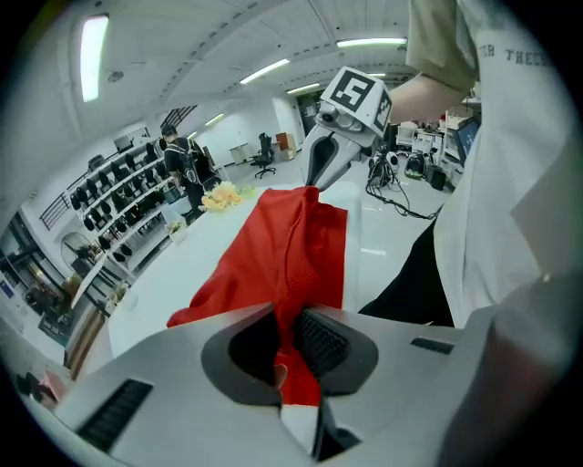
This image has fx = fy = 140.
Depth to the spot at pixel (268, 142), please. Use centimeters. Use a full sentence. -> The distance between the lens and the spot at pixel (268, 142) is 317.7 cm.
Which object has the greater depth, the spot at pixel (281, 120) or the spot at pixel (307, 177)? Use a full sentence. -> Between the spot at pixel (307, 177) and the spot at pixel (281, 120), the one that lies farther from the camera is the spot at pixel (281, 120).
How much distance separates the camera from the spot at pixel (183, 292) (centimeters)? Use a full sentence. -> The scene depth at the spot at pixel (183, 292) is 25.4 cm.
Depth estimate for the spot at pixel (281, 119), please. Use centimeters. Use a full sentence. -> The scene depth at the spot at pixel (281, 119) is 414.9 cm.
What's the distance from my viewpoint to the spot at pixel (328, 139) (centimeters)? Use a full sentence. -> The spot at pixel (328, 139) has a depth from the camera of 19.3 cm.
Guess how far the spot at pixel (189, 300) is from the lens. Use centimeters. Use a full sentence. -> Measured from the camera, the spot at pixel (189, 300) is 23.5 cm away.
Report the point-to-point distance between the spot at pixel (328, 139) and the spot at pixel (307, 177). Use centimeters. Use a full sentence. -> The straight-line distance between the spot at pixel (328, 139) and the spot at pixel (307, 177) is 7.3 cm.
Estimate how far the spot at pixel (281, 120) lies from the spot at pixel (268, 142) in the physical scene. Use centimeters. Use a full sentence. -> Measured in 3D, the distance from the spot at pixel (268, 142) to the spot at pixel (281, 120) is 207.2 cm.
